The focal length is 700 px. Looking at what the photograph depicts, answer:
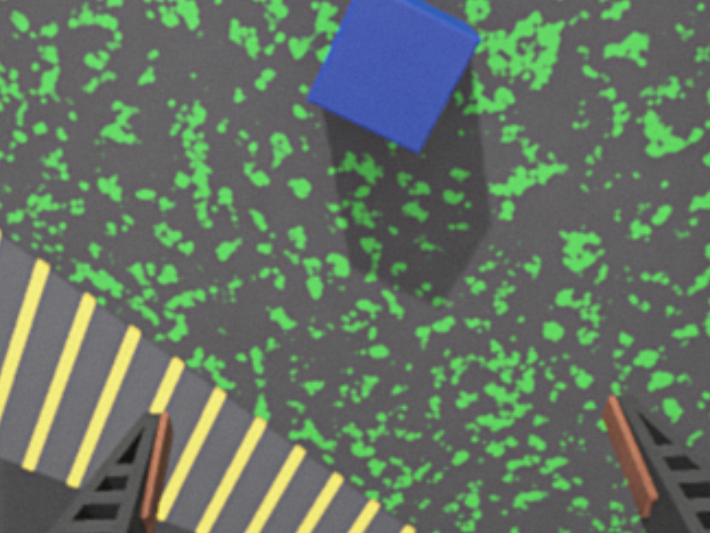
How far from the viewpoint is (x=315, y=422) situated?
303 mm

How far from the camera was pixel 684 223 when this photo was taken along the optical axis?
25.8 centimetres

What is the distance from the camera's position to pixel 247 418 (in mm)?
306

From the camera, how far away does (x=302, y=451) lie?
12.32 inches

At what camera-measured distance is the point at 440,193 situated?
256 mm

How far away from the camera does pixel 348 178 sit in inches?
10.02

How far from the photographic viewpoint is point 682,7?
22.6cm

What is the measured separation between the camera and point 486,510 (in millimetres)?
321

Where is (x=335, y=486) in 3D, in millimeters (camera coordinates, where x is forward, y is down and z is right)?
(321, 100, -9)

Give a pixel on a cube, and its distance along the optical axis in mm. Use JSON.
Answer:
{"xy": [394, 64], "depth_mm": 199}

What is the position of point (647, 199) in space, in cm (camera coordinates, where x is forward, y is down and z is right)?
(25.4, -2.4, 10.6)
